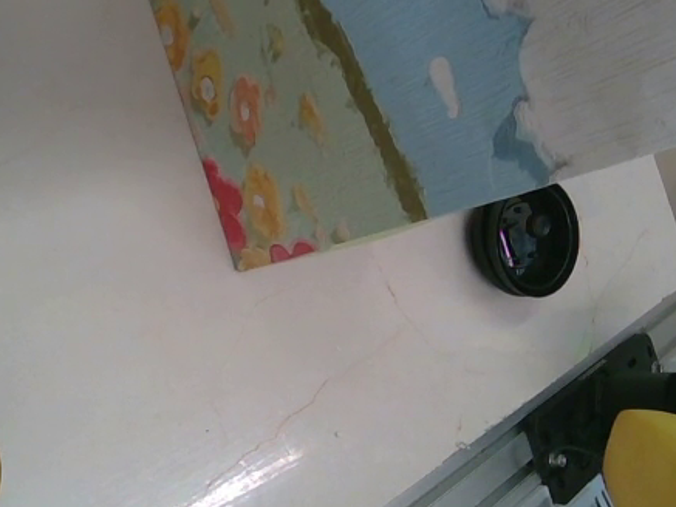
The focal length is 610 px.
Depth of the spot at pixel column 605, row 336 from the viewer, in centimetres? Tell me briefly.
Depth: 56.5 centimetres.
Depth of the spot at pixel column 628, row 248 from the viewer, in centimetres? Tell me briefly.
Depth: 61.7 centimetres.
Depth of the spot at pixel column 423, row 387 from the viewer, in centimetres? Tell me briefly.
Depth: 41.9 centimetres.
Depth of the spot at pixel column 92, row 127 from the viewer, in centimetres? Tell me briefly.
Depth: 30.3 centimetres.
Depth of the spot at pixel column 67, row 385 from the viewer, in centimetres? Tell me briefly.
Depth: 27.9 centimetres.
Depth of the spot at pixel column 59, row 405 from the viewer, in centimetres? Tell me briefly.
Depth: 27.6 centimetres.
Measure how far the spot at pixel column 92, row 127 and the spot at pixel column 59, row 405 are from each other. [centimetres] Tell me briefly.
~13.9 centimetres
